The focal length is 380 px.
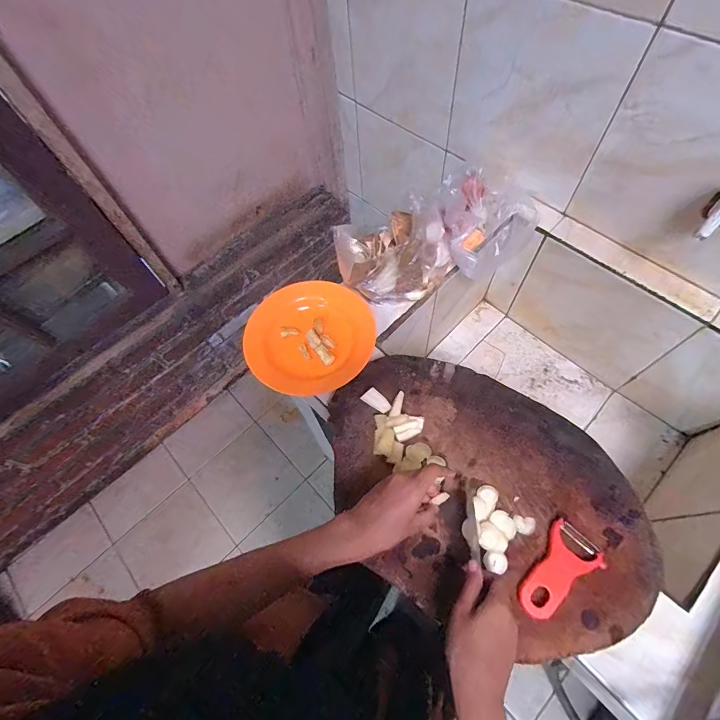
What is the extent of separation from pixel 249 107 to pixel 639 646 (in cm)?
131.6

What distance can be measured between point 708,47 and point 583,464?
532 mm

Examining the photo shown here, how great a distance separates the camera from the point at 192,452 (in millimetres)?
1358

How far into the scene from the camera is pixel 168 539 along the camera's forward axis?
3.950 feet

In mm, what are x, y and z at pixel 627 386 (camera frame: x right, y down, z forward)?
(580, 58, 820)

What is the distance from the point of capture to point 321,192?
1.217 meters

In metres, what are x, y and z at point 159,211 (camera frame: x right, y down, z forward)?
(-0.516, -0.382, 0.975)

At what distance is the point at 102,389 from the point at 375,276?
876 mm

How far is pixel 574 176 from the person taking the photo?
672 millimetres

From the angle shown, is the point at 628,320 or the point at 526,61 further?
the point at 628,320

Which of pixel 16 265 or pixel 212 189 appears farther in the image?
pixel 212 189

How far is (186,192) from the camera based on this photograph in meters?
1.005

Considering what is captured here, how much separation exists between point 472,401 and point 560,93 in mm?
511

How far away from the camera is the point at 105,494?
1283 mm

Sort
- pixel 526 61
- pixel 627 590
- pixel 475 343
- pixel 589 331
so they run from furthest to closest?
pixel 475 343 > pixel 589 331 > pixel 526 61 > pixel 627 590

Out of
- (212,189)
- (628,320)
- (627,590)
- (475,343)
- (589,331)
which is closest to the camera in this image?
(627,590)

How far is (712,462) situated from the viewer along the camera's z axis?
0.643 meters

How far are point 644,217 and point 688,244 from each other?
79 millimetres

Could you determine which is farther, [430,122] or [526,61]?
[430,122]

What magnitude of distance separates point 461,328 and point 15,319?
3.414ft

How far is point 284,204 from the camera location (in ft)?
3.889

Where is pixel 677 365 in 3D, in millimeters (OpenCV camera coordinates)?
(588, 10, 702)

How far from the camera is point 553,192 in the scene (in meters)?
0.723
